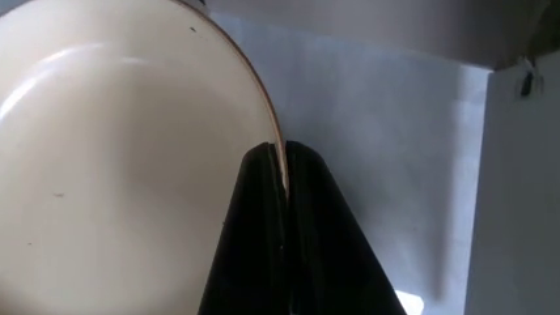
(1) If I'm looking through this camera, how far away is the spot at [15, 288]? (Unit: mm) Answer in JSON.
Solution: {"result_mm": 150}
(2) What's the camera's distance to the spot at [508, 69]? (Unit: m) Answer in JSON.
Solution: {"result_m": 0.534}
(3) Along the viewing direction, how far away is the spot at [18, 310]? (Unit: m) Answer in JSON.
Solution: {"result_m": 0.148}
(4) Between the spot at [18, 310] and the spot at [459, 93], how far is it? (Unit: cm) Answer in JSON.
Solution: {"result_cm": 65.8}
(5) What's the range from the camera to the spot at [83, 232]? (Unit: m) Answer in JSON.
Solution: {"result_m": 0.156}
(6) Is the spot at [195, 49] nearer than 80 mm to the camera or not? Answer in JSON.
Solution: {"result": false}
